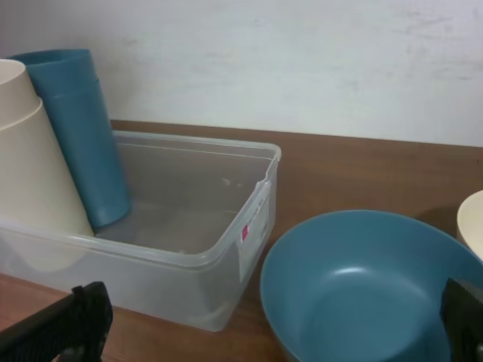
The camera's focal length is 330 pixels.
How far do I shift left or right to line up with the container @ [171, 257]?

Left: 6.7 cm

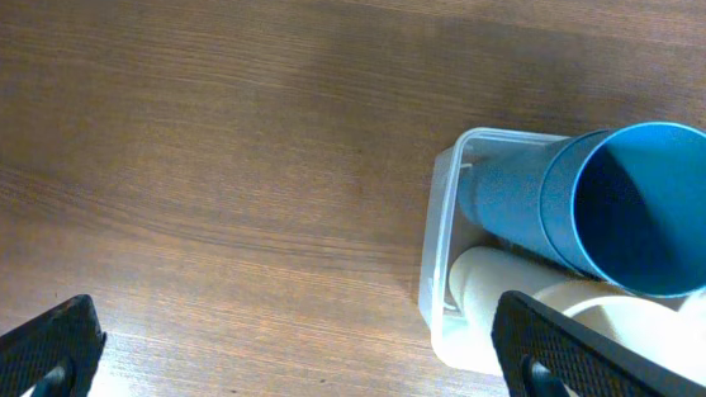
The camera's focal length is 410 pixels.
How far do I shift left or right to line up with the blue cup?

Right: 21.3 cm

